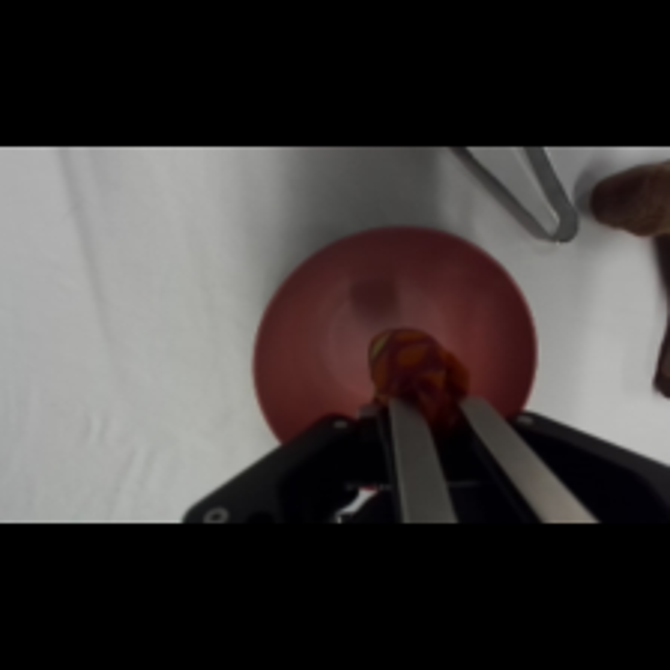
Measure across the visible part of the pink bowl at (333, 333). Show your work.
True size ≈ 16.5 cm
Edges: (256, 343), (526, 311)
Size in the image = √((526 − 256)² + (343 − 311)²) = 272 px
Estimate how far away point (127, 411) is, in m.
0.29
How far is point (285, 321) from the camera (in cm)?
24.1
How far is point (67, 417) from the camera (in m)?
0.30
